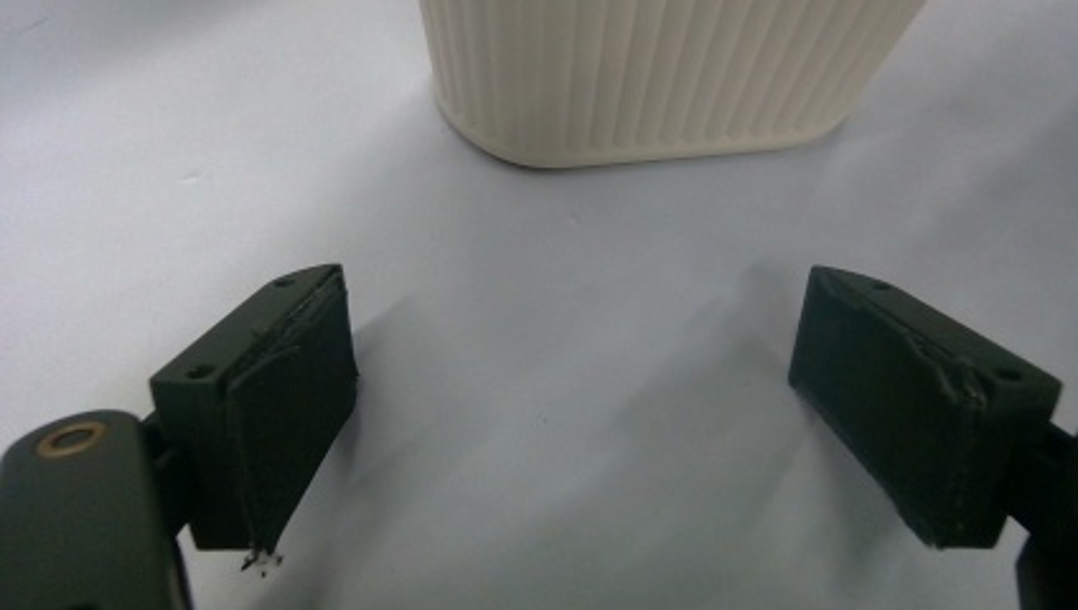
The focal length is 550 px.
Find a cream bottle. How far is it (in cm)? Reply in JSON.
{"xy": [662, 77], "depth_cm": 10.3}
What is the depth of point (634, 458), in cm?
9.6
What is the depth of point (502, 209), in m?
0.12
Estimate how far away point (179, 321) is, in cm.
10.5
